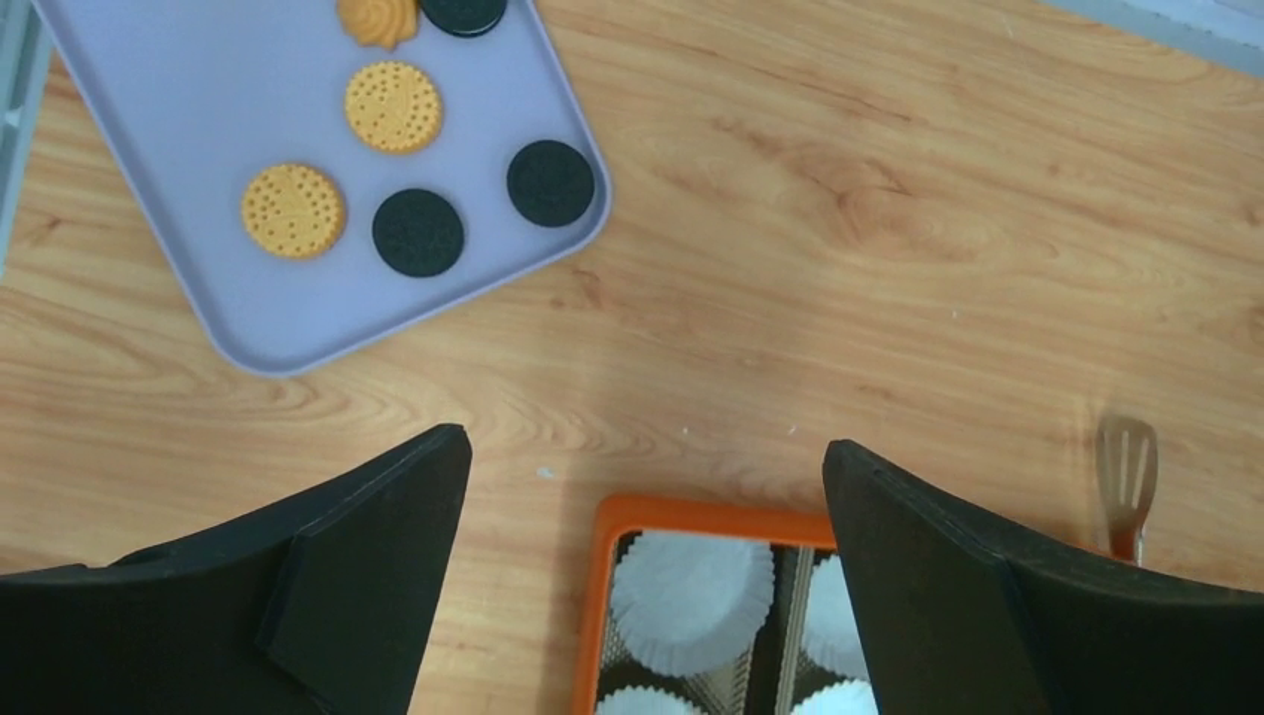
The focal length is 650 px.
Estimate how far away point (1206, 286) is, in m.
0.419
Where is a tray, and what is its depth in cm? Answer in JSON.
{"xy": [212, 78], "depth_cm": 32.5}
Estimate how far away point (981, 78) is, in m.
0.391
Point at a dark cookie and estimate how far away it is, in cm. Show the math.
Location: (419, 231)
Opposite edges: (373, 233), (464, 233)
Size in pixels = 464 - 373 = 91 px
Physical size ≈ 4.6 cm
Depth = focal length × physical size / size in pixels = 650 × 4.6 / 91 = 32.9 cm
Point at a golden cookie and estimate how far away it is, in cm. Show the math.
Location: (392, 105)
Opposite edges: (345, 107), (441, 107)
Size in pixels = 441 - 345 = 96 px
Physical size ≈ 4.8 cm
Depth = focal length × physical size / size in pixels = 650 × 4.8 / 96 = 32.5 cm
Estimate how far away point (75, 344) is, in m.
0.323
